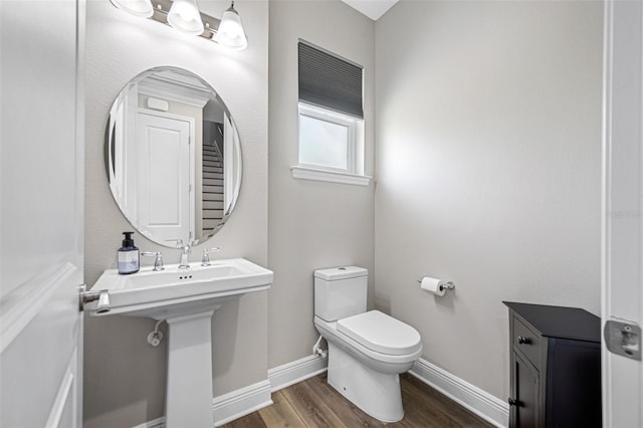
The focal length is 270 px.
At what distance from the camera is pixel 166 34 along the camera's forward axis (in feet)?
4.66

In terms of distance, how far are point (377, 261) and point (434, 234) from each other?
2.00ft

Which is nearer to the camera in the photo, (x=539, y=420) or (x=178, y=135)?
(x=539, y=420)

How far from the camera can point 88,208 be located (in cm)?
124

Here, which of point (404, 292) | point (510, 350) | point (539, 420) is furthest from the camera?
point (404, 292)

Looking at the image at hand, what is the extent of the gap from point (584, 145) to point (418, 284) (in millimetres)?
1211

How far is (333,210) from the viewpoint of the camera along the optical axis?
2.13 m

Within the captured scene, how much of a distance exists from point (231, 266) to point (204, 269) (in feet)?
0.45

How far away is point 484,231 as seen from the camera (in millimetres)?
1607

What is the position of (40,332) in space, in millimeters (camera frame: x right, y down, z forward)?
(-349, 147, 341)

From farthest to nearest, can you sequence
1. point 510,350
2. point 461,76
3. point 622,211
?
1. point 461,76
2. point 510,350
3. point 622,211

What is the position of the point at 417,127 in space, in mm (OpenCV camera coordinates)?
(704, -637, 2010)

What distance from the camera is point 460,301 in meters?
1.72

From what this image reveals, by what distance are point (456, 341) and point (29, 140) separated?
2.05 meters

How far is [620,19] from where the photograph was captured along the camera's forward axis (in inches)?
19.1

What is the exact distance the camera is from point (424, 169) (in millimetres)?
1956

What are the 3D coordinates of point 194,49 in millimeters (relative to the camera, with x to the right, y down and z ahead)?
(-695, -898, 1499)

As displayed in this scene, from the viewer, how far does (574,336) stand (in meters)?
0.98

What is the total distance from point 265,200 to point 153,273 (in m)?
0.72

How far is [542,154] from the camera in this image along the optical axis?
1384mm

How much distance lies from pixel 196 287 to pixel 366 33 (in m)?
2.39

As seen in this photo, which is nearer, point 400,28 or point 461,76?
point 461,76

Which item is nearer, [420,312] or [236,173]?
[236,173]
